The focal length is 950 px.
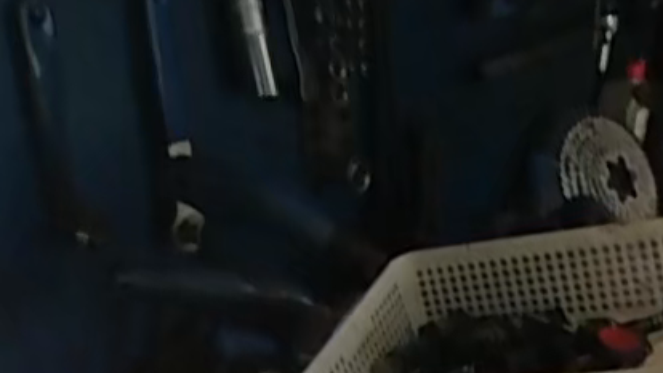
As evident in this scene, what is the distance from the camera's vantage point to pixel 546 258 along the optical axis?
77.2 centimetres

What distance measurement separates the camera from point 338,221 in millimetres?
840

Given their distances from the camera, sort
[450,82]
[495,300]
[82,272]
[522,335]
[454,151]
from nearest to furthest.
1. [82,272]
2. [522,335]
3. [495,300]
4. [450,82]
5. [454,151]

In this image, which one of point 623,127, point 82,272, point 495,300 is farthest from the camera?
point 623,127

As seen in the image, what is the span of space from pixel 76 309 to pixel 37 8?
195 millimetres

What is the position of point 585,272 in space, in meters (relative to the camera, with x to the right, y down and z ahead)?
(0.209, 0.071, 0.770)

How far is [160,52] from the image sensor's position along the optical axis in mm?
675

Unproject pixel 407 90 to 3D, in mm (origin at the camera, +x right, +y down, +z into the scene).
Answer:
(70, -88, 871)

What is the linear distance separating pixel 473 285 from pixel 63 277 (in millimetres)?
351

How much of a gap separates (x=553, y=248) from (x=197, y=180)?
328 mm

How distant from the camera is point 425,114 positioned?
0.932 m

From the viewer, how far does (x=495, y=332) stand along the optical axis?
0.742 meters

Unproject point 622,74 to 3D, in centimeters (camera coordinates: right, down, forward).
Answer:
(39.4, -15.2, 127.1)

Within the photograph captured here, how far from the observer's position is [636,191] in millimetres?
1138

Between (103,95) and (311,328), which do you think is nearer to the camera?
(103,95)

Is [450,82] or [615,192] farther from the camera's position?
[615,192]

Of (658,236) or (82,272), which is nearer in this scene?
(82,272)

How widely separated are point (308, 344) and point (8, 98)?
30.0cm

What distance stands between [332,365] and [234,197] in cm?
17.0

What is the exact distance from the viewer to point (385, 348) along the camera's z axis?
0.763 metres

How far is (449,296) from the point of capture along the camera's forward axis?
80.4cm

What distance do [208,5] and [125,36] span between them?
67 millimetres

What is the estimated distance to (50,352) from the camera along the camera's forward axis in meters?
0.625
